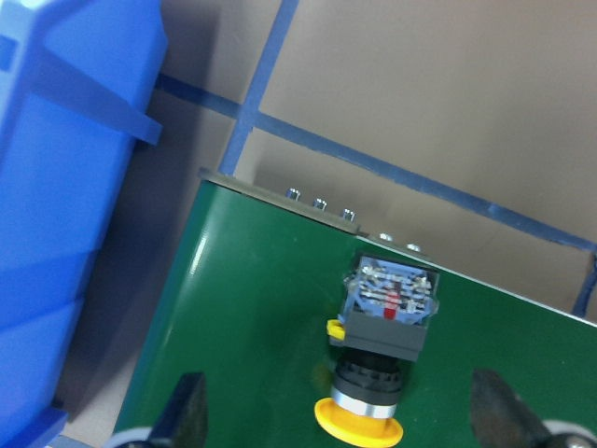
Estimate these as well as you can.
In the wrist image, what vertical offset does the blue bin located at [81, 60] have from the end effector's pointing axis? Reply in plain English.
=> Offset is 4.7 inches up.
How far left/right must the TCP travel to sit in line with the blue bin? Reply in plain English.
=> Probably 3.8 inches left.
remaining gripper advance to the blue bin? Reply in plain English.
=> Estimated 0.6 inches.
